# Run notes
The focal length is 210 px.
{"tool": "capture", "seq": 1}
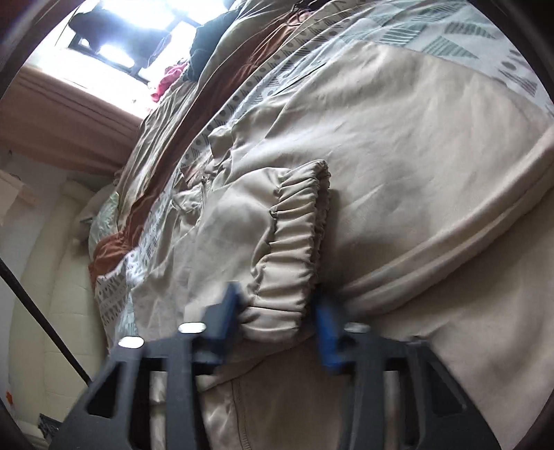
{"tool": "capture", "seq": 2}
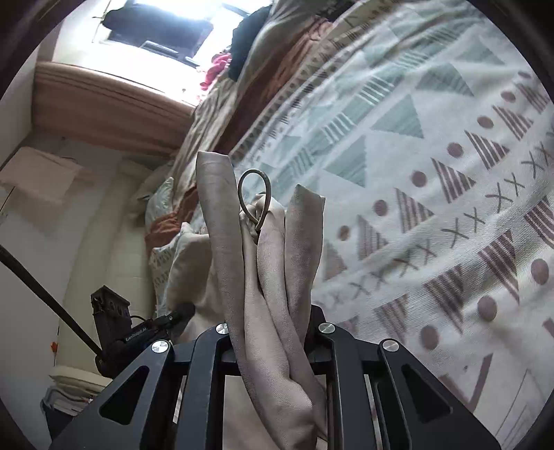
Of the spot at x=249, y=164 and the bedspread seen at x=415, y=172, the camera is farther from the spot at x=249, y=164.
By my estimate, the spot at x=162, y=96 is 1153 millimeters from the camera.
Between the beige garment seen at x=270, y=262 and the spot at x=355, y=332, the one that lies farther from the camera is the spot at x=355, y=332.
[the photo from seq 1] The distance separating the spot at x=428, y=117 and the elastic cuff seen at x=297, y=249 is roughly 117 millimeters.
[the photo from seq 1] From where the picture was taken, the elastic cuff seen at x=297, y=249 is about 103 millimeters away.
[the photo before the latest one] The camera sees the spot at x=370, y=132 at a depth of 132 millimeters.
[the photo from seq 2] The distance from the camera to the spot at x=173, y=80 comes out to 1331 millimeters.
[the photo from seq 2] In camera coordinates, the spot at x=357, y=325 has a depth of 178 millimeters.
